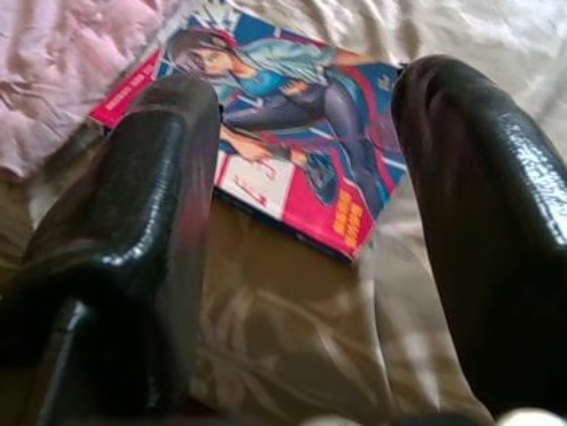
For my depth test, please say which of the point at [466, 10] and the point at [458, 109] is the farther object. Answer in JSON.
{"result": "point at [466, 10]"}

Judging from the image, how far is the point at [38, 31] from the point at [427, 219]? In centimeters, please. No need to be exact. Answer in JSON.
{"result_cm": 40}

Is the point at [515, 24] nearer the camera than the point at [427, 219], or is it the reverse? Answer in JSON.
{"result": "point at [427, 219]"}

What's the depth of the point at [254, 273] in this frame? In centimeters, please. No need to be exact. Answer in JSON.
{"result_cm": 34}

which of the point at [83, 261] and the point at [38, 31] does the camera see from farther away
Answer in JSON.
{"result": "point at [38, 31]"}

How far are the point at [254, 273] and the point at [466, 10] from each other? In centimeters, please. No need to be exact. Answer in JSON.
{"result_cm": 30}

